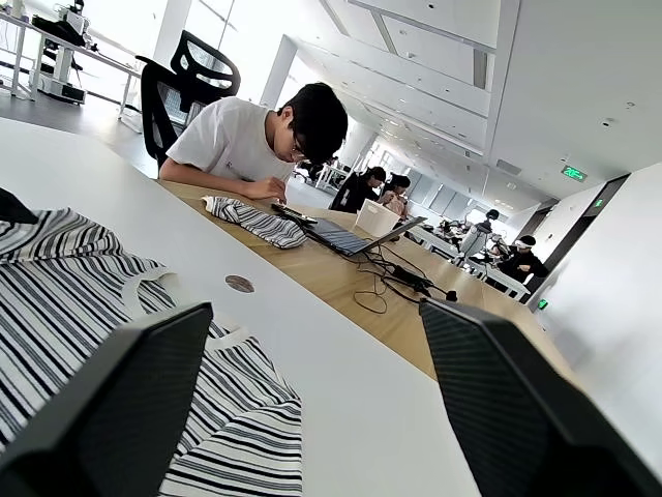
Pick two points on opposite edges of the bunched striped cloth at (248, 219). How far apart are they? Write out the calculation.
Actual size ≈ 24.5 cm
Endpoints: (205, 203), (305, 241)
Size in pixels = √((305 − 205)² + (241 − 203)²) = 107 px
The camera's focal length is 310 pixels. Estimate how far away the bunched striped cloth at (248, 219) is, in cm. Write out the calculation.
Distance = focal length × actual size / size in pixels = 310 × 24.5 / 107 = 71.0 cm
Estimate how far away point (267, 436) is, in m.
0.252
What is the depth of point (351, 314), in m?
0.574
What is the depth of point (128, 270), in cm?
35.0
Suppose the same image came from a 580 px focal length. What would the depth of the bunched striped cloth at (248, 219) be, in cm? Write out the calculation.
Distance = focal length × actual size / size in pixels = 580 × 24.5 / 107 = 132.8 cm
